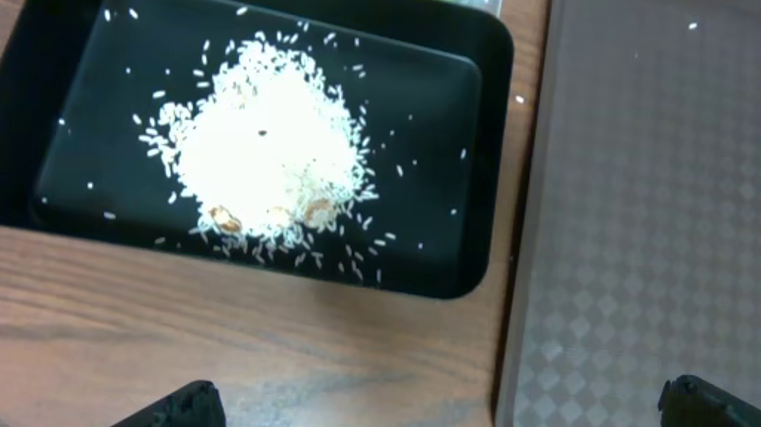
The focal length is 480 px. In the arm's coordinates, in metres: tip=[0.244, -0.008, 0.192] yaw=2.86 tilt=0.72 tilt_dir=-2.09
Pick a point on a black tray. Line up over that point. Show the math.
Black tray: at (61, 175)
Where the gripper would land: (368, 368)
Error right in the image ~ -0.182 m
Error up in the image ~ 0.106 m
Image right, in the arm's axes = (cos(yaw), sin(yaw)) = (cos(2.86), sin(2.86)) = (-0.961, 0.278)
Image up, in the arm's axes = (-sin(yaw), cos(yaw)) = (-0.278, -0.961)
Move = error right * image right + error up * image up = -0.182 * (-0.961, 0.278) + 0.106 * (-0.278, -0.961) = (0.145, -0.152) m
Target = tip + move = (0.244, -0.008) + (0.145, -0.152) = (0.389, -0.160) m
Length of the move = sqrt(0.145**2 + (-0.152)**2) = 0.210 m
Already lined up (within 0.02 m)? 0.210 >= 0.02, so no
